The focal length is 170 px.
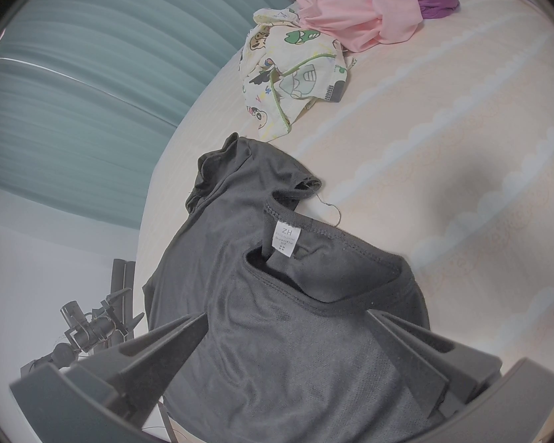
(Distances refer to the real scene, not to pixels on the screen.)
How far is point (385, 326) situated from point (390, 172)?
11.0cm

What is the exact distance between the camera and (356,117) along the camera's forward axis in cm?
14.9

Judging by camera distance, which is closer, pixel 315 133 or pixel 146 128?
pixel 315 133

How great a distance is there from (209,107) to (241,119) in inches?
14.37

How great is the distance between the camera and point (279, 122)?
0.204 m

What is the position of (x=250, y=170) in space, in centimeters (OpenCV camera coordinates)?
(-3.4, -6.7, 21.9)

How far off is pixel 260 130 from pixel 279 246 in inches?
6.97

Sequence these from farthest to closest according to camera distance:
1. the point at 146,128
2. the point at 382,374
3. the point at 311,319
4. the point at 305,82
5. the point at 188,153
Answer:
the point at 146,128
the point at 188,153
the point at 305,82
the point at 311,319
the point at 382,374

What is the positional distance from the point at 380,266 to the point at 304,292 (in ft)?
0.209

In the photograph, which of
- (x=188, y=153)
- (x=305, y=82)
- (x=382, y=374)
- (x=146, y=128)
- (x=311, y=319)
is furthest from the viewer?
(x=146, y=128)

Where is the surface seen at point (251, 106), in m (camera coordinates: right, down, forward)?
(-0.041, -0.182, 0.243)

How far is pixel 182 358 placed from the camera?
6.0 centimetres

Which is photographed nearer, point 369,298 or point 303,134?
point 369,298

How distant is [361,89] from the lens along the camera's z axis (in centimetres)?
15.3

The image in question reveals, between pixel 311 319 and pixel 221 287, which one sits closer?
pixel 311 319

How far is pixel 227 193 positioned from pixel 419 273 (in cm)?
24.3

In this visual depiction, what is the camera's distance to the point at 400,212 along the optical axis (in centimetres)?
10.7

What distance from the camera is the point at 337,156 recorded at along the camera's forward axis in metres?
0.153

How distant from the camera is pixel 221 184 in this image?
261 millimetres

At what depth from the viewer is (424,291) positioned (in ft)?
0.274

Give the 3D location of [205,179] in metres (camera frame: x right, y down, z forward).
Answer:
(-0.118, -0.069, 0.270)

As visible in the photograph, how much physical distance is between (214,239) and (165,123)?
5.307ft

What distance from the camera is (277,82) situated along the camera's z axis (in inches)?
7.29
